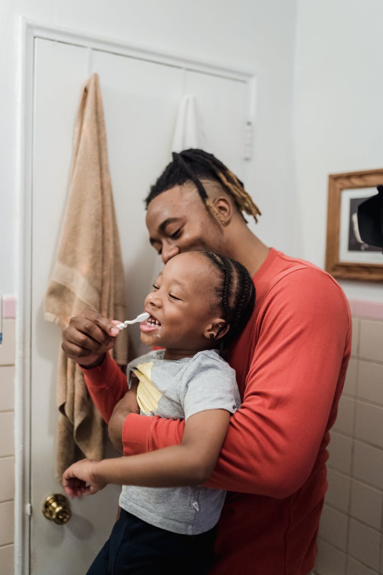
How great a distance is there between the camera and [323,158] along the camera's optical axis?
170 cm

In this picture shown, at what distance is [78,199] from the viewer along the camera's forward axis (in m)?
1.36

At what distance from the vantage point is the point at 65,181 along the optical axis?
1429mm

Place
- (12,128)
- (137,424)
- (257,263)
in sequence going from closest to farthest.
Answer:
1. (137,424)
2. (257,263)
3. (12,128)

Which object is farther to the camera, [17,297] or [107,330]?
[17,297]

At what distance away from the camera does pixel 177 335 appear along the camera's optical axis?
101 cm

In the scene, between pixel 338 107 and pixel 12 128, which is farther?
pixel 338 107

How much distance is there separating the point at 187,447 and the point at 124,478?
4.6 inches

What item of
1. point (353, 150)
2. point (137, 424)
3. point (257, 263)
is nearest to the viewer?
point (137, 424)

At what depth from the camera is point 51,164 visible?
141cm

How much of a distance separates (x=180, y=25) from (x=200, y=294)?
1.02 m

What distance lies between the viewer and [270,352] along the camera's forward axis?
0.88m

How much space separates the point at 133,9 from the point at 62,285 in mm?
859

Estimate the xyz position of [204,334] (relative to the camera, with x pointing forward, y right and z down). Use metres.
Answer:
(1.02, 0.03, 0.10)

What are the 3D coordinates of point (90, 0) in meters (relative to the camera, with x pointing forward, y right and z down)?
(1.41, -0.29, -0.82)

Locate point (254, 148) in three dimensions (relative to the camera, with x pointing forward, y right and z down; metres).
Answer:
(1.76, 0.23, -0.50)

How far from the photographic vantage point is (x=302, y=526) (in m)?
1.07

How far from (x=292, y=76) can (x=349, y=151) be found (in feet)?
1.37

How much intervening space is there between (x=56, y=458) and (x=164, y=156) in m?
0.97

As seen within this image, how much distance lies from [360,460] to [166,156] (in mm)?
1159

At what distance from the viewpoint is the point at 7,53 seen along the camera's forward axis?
4.33 feet

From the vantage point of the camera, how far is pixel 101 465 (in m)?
0.83

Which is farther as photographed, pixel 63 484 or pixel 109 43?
pixel 109 43
